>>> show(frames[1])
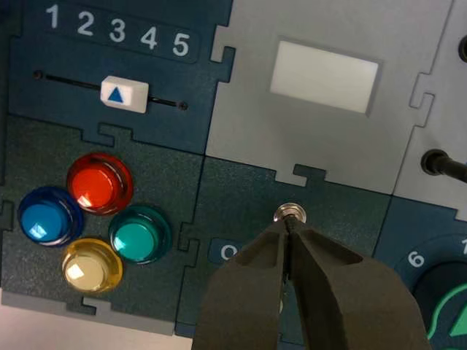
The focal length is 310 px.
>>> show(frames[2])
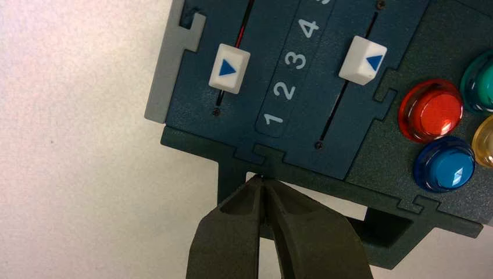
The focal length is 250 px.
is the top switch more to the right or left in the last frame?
Right

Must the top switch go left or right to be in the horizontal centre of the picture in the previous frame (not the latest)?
Right

